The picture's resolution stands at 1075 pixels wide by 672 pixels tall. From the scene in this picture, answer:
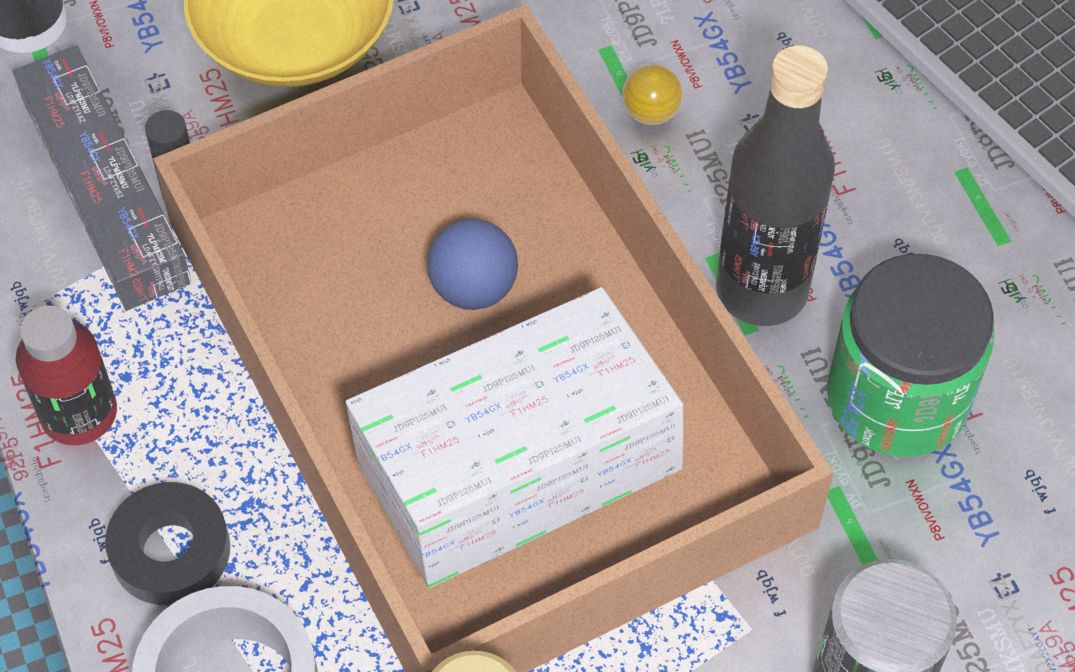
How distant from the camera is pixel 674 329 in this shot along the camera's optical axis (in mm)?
1399

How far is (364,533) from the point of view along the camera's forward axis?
125.0cm

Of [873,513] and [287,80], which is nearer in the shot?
[873,513]

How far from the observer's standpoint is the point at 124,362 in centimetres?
139.0

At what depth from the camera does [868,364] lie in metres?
1.290

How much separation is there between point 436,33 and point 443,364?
343mm

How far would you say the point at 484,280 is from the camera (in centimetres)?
136.4

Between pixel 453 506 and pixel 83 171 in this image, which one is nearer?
pixel 453 506

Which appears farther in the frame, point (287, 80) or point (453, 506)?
point (287, 80)

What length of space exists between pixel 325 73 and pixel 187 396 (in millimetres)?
235

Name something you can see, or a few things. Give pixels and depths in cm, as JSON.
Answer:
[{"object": "box", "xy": [516, 435], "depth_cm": 122.7}, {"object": "jar", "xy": [910, 354], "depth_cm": 127.5}]

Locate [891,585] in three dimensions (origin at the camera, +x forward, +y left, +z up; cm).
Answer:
(118.4, -18.8, -13.3)

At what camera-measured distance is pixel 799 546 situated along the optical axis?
132.9 centimetres

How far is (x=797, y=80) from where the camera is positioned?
1214 mm

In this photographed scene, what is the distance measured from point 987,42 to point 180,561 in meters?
0.637

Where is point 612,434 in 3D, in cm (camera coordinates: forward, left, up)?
(122.4, -4.1, -5.4)

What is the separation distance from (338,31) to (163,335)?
0.257 m

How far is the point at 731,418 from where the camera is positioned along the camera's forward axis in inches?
53.84
